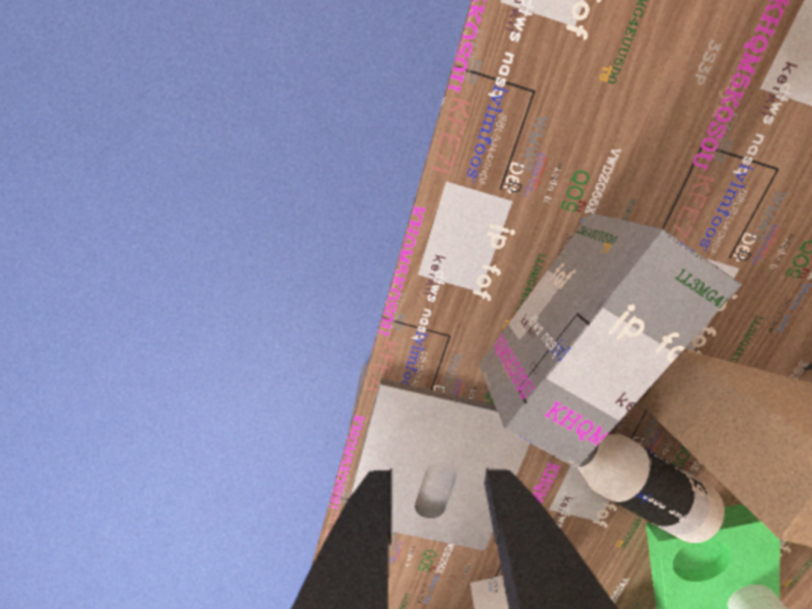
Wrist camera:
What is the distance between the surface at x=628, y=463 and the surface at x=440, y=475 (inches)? 5.7 inches
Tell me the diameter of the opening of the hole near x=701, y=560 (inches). 1.9 inches
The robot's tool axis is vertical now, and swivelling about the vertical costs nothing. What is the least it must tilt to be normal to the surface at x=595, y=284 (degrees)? 90 degrees
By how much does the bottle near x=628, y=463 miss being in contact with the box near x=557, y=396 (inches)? 1.3 inches
